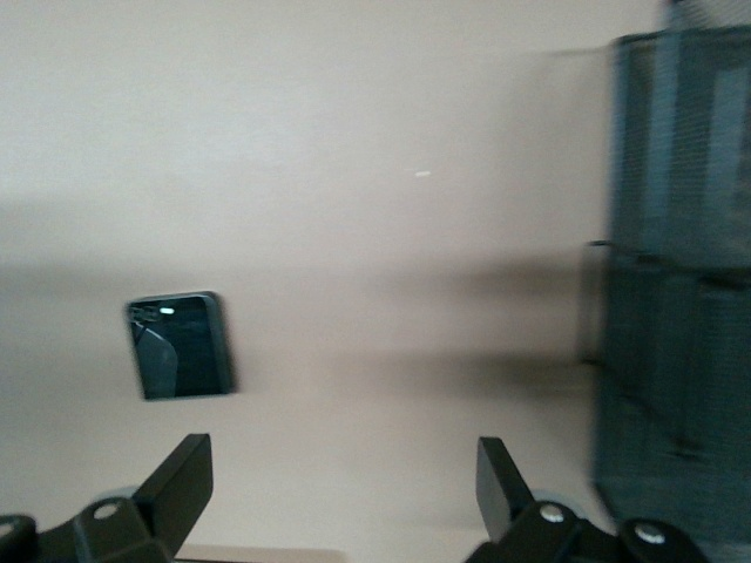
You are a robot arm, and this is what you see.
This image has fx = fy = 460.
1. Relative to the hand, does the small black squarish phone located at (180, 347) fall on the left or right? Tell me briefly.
The small black squarish phone located at (180, 347)? left.
